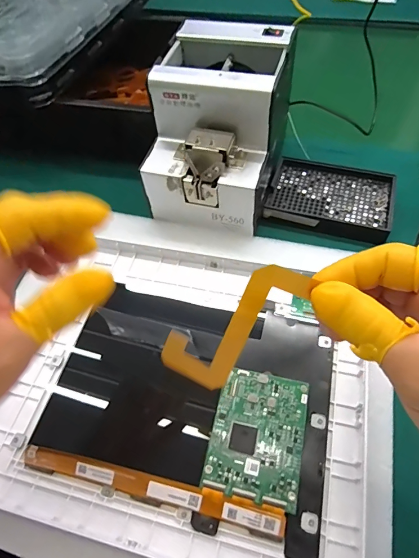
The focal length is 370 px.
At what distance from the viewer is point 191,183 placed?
1.242 ft

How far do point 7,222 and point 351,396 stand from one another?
0.929 feet

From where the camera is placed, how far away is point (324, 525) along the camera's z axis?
263 millimetres

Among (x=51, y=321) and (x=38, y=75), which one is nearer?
(x=51, y=321)

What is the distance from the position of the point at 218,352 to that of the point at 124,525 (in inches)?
6.52

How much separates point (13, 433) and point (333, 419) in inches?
10.47

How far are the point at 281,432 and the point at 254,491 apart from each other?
0.047 metres

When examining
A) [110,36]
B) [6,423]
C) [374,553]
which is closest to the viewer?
[374,553]

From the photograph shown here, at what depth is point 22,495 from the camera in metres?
0.289

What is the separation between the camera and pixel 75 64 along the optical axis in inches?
19.12

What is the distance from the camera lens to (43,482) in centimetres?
29.2

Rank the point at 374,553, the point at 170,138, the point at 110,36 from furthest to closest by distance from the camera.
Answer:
1. the point at 110,36
2. the point at 170,138
3. the point at 374,553

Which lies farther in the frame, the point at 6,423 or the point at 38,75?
the point at 38,75

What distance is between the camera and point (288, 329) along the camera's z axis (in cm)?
34.3

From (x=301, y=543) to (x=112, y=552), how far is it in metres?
0.133

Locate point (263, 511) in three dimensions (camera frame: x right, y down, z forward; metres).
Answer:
(0.038, 0.164, 0.263)

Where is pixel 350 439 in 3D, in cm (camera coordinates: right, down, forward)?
(11.2, 12.7, 29.4)

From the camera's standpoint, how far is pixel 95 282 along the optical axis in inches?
7.18

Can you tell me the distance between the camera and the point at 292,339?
33.9cm

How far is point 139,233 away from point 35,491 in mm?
267

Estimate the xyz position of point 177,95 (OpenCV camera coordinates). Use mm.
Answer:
(-31, -178, 360)

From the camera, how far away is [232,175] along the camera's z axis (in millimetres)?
367

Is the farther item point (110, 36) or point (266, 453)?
point (110, 36)
